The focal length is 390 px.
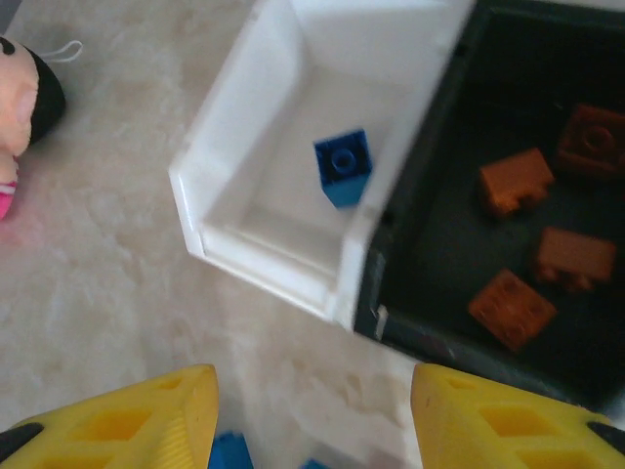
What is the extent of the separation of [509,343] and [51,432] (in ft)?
0.66

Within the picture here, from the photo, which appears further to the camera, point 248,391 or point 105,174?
point 105,174

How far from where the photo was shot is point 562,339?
0.672 feet

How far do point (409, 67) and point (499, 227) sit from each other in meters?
0.12

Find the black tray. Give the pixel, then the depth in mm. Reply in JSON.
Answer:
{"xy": [439, 234], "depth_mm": 239}

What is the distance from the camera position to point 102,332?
0.978ft

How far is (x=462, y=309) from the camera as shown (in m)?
0.23

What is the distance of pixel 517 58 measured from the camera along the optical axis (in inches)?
7.92

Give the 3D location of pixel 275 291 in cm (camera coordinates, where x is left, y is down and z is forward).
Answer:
(2.2, 3.2, 23.2)

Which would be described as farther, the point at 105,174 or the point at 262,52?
the point at 105,174

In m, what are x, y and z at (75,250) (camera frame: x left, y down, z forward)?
(0.203, 0.010, 0.326)

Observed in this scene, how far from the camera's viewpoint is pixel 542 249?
19.4 centimetres

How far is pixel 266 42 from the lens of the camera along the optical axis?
0.769 feet

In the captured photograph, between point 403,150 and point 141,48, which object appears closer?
point 403,150

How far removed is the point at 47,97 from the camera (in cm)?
33.5

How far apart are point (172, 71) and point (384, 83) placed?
0.19 meters

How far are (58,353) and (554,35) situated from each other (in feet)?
1.28

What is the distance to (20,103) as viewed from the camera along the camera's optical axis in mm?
313
